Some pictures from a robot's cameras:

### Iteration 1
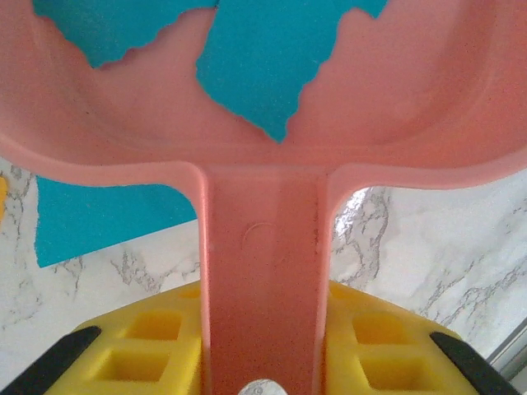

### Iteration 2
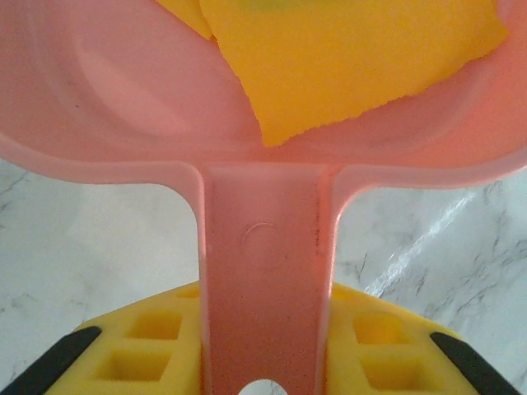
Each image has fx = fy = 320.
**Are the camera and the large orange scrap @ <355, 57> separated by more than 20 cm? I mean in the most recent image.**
nope

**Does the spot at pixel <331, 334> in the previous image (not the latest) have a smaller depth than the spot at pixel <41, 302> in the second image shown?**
yep


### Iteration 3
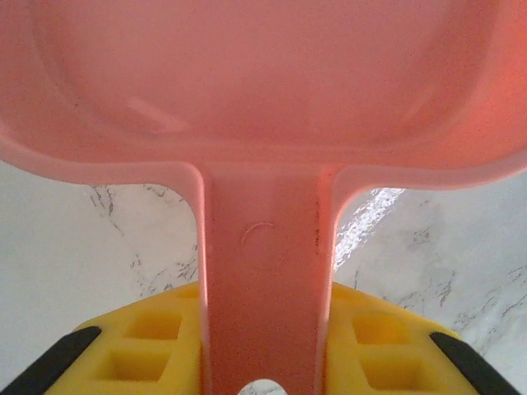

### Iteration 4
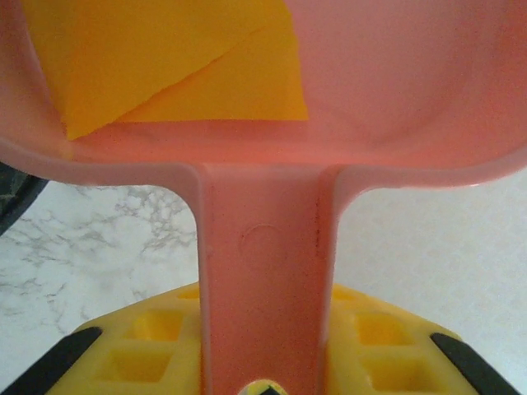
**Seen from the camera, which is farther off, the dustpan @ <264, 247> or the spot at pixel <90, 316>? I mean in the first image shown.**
the spot at pixel <90, 316>

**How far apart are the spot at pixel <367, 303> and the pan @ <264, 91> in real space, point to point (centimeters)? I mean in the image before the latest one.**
6.3 cm

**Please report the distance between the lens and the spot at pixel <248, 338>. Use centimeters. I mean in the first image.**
6.4 cm

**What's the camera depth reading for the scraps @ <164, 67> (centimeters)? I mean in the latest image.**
9.0 cm

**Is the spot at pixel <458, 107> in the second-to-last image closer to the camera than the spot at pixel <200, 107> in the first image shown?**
yep

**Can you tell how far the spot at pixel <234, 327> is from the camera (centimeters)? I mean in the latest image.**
6.9 cm

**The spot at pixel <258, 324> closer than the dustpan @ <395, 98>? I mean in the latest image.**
yep

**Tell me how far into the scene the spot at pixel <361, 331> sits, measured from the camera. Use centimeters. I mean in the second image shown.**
7.2 cm

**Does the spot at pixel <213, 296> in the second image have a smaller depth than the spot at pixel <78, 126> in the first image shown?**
yep

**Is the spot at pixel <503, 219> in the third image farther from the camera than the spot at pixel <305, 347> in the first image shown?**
yep

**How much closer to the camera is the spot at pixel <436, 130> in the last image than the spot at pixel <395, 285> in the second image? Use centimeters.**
10.4 cm

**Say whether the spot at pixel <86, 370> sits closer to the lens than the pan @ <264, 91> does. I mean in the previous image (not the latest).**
yep

